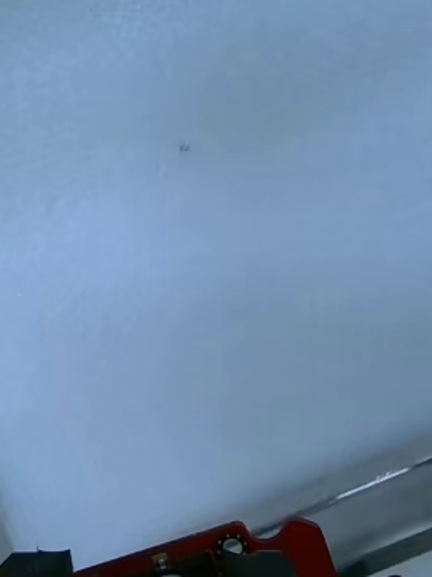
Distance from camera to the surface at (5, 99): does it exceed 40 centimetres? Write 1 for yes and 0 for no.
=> 0
